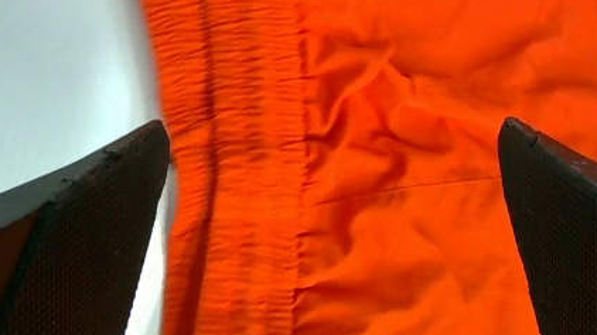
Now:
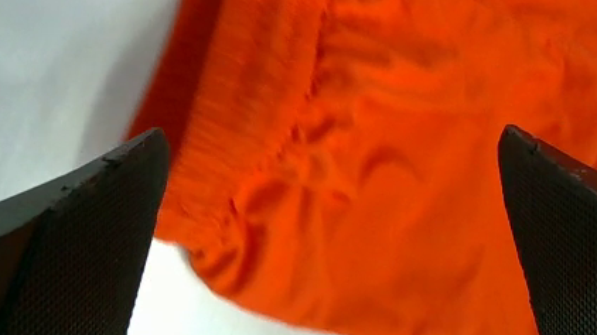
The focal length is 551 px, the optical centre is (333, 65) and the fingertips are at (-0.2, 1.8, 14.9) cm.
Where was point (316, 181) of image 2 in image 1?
out of view
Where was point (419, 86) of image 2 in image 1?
[405, 326]
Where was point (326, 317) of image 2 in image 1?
out of view
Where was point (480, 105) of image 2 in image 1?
[485, 297]
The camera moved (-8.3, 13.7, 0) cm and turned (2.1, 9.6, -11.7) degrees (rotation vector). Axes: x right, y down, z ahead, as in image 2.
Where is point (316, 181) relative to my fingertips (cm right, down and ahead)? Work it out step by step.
In image 1: out of view, so can't triangulate
Depth by eye ≈ 25.2 cm
Right of the camera = (x - centre x) · depth / focal length = (316 - 333) · 25.2 / 551 = -0.8 cm
Down from the camera = (y - centre y) · depth / focal length = (181 - 65) · 25.2 / 551 = 5.3 cm
From the fingertips = (right, down, depth) - fingertips = (-0.8, 5.3, 25.2) - (-0.2, 1.8, 14.9) = (-0.6, 3.5, 10.3) cm
Would the fingertips close on that exact spot? no
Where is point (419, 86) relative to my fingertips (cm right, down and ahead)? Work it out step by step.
In image 1: (405, 326)
Lens distortion: small
Corrected for the turn = (405, 326) rotated by (-2.1, -9.6, 11.7) degrees = (256, 351)
Shift in y = 351 - 86 = 265 px
Pixels from centre = 351 - 65 = 286 px
Depth = (focal length · move down - pixels from centre · move ahead) / shift = (551 · 13.7 - 286 · 0) / 265 = (7548.7 - 0) / 265 = 7548.7 / 265 = 28.5 cm
Right of the camera = (x - centre x) · depth / focal length = (419 - 333) · 28.5 / 551 = 4.4 cm
Down from the camera = (y - centre y) · depth / focal length = (86 - 65) · 28.5 / 551 = 1.1 cm
From the fingertips = (right, down, depth) - fingertips = (4.4, 1.1, 28.5) - (-0.2, 1.8, 14.9) = (4.6, -0.7, 13.6) cm
Would the fingertips close on that exact spot? no
